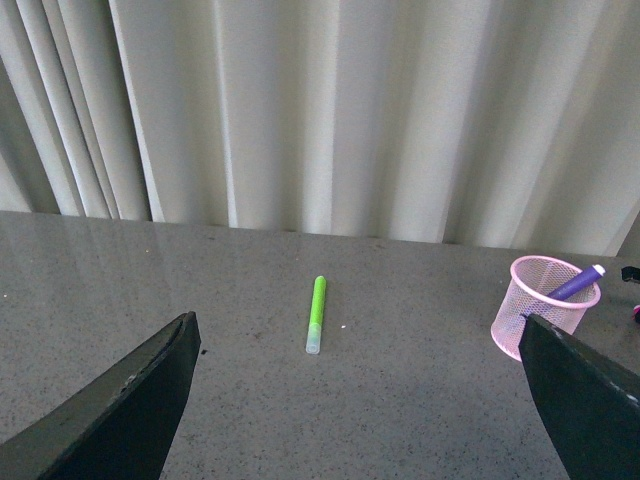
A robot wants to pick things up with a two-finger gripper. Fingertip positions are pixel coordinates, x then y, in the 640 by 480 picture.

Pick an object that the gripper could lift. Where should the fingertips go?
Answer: [[303, 311], [331, 313]]

